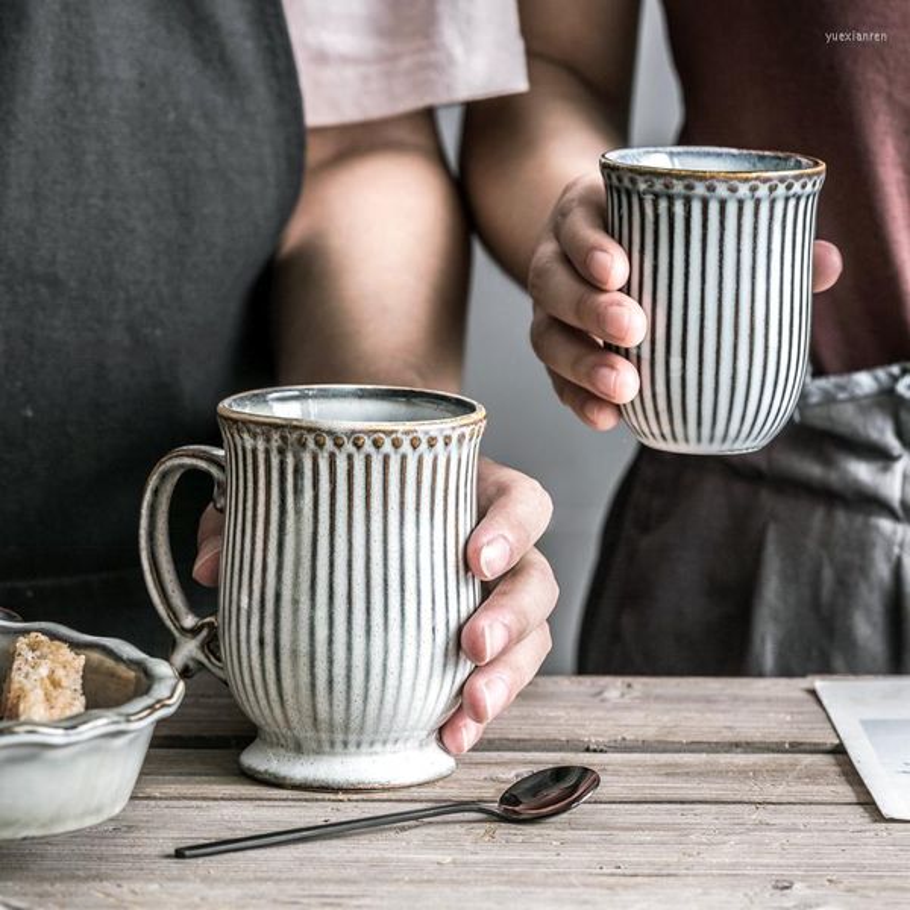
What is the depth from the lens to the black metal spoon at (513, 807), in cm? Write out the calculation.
Edge pixels: (179, 858), (594, 770)
Actual size parallel to the image plane: about 13.3 cm
Apparent size = sqrt((594 - 179)^2 + (858 - 770)^2) = 424 px
Focal length: about 3150 px
Distance from the camera = focal length * actual size / apparent size = 3150 * 13.3 / 424 = 98.8 cm
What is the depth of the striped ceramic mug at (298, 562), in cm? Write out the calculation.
Edge pixels: (310, 384), (310, 788)
Actual size parallel to the image plane: about 12.6 cm
Apparent size = 788 - 384 = 404 px
Distance from the camera = focal length * actual size / apparent size = 3150 * 12.6 / 404 = 98.2 cm
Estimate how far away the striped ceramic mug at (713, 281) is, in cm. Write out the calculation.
Edge pixels: (713, 147), (713, 454)
Actual size parallel to the image plane: about 10.1 cm
Apparent size = 454 - 147 = 307 px
Distance from the camera = focal length * actual size / apparent size = 3150 * 10.1 / 307 = 103.6 cm
